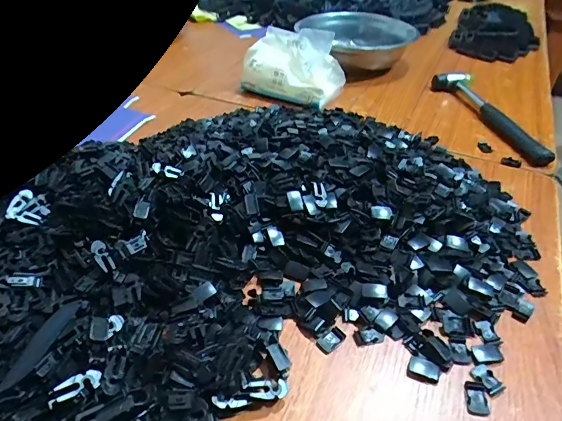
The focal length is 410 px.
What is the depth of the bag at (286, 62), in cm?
58.4
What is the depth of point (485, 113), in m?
0.522
